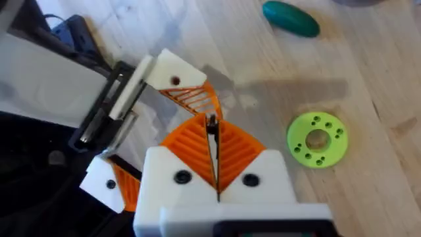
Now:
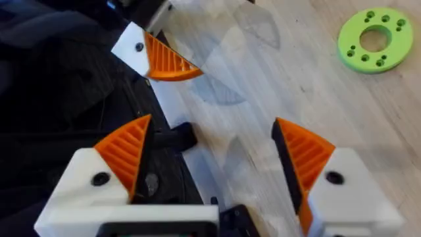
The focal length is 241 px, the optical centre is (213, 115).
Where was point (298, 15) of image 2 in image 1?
[256, 100]
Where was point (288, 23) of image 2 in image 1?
[246, 105]
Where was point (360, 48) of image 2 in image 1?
[305, 147]
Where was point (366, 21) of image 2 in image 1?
[312, 124]
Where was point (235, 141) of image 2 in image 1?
hidden
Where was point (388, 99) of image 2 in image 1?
[321, 187]
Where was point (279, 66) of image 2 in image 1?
hidden
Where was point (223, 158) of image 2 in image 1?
hidden
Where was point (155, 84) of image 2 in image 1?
hidden
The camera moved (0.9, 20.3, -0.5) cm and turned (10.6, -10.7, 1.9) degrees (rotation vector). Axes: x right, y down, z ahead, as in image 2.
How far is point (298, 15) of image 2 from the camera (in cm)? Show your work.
In image 1: (256, 100)
Lens distortion: small
Without the rotation = (256, 100) rotated by (-10.6, 10.7, -1.9) degrees = (305, 143)
Shift in y = 143 - 15 = 128 px
Pixels from centre = 143 - 115 = 28 px
Depth = (focal length * move down - pixels from centre * move ahead) / shift = (241 * 20.3 - 28 * (-0.5)) / 128 = (4892.3 - (-14)) / 128 = 4906.3 / 128 = 38.3 cm
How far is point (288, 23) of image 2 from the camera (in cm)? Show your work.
In image 1: (246, 105)
Lens distortion: small
Without the rotation = (246, 105) rotated by (-10.6, 10.7, -1.9) degrees = (295, 149)
Shift in y = 149 - 23 = 126 px
Pixels from centre = 149 - 115 = 34 px
Depth = (focal length * move down - pixels from centre * move ahead) / shift = (241 * 20.3 - 34 * (-0.5)) / 126 = (4892.3 - (-17)) / 126 = 4909.3 / 126 = 39.0 cm
